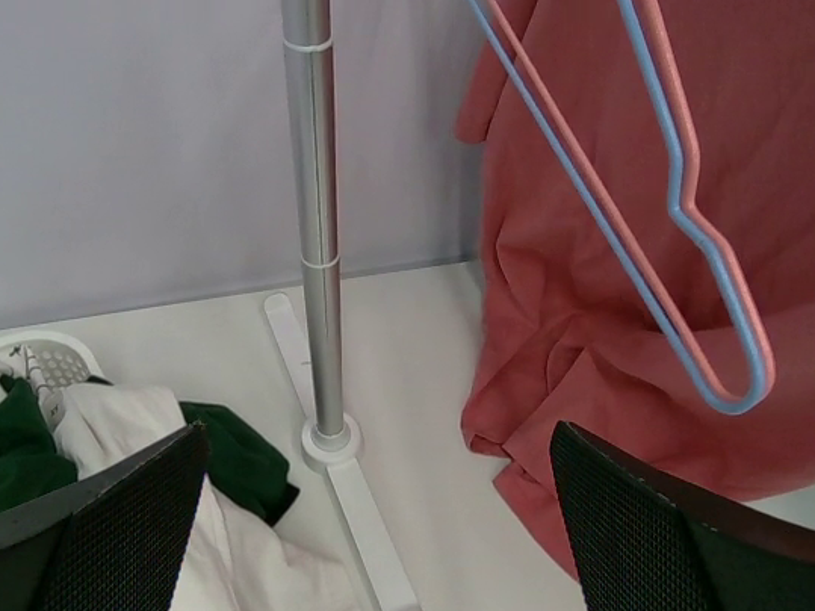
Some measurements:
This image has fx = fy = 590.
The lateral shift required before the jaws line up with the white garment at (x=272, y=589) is 83 mm to the left.
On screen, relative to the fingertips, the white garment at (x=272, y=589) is lower.
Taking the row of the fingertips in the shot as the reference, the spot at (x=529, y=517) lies below it.
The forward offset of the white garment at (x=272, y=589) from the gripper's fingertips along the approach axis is 75 mm.
